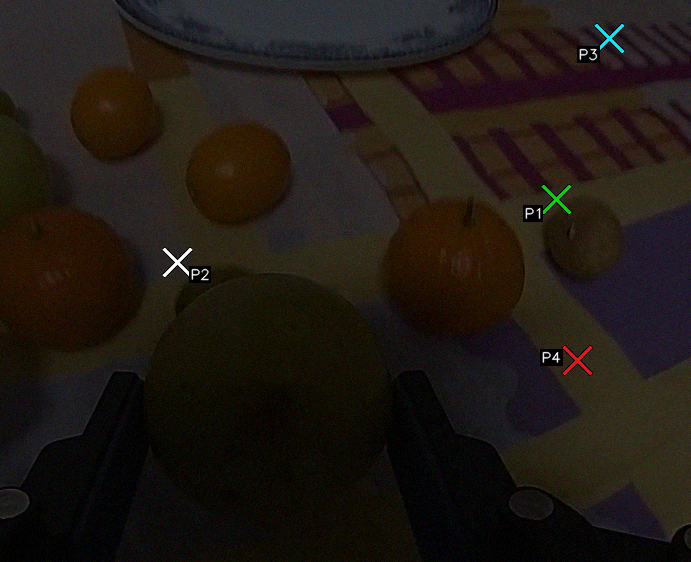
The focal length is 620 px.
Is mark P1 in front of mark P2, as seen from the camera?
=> No
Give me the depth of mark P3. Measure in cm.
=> About 33.0 centimetres
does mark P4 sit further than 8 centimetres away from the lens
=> Yes
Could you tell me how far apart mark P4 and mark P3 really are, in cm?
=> About 24.5 centimetres
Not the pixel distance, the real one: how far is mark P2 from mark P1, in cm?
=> About 14.2 centimetres
